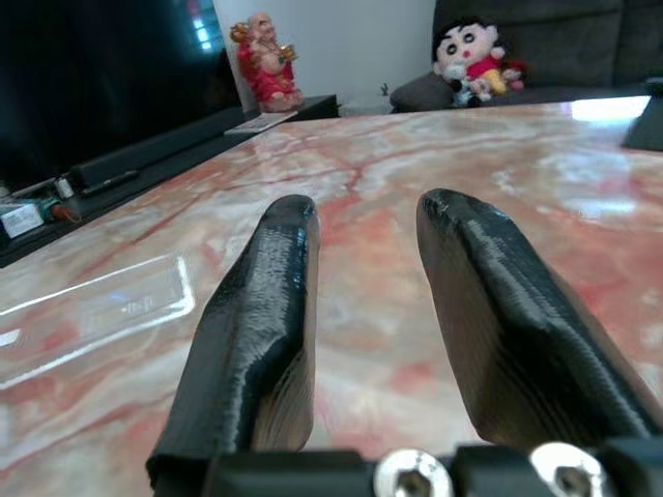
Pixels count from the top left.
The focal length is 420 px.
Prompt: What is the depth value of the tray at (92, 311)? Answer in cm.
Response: 37.2 cm.

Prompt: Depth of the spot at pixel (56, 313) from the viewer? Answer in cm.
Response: 38.2 cm.

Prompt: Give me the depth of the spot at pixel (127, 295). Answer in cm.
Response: 38.4 cm.

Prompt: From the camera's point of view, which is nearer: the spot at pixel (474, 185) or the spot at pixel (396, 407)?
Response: The spot at pixel (396, 407).

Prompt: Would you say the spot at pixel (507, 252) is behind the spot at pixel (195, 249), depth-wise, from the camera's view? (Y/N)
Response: N.

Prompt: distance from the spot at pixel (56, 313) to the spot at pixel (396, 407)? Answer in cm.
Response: 32.7 cm.

